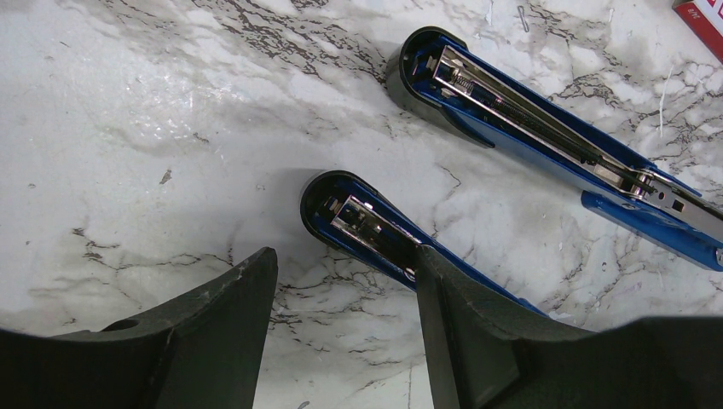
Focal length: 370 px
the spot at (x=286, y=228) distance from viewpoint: 15.7 centimetres
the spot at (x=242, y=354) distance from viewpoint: 10.3 centimetres
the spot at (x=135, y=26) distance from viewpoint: 12.6 centimetres
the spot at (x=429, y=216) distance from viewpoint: 17.8 centimetres
